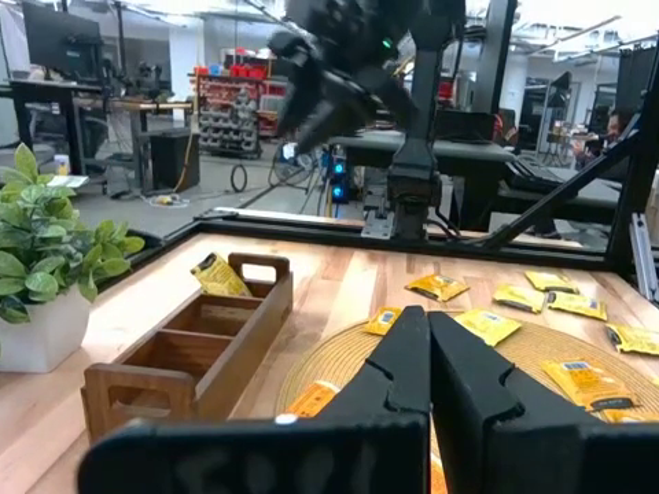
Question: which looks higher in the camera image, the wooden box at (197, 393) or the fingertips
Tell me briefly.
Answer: The fingertips are higher in the camera image.

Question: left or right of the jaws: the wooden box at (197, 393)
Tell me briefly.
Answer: Left, I think.

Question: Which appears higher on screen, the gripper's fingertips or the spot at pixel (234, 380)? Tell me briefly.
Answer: In the camera image, the gripper's fingertips appear higher than the spot at pixel (234, 380).

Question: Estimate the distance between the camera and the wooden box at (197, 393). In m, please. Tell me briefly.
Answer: Close to 0.312 m.

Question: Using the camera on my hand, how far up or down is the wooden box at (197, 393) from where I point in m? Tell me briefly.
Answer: About 0.145 m down.

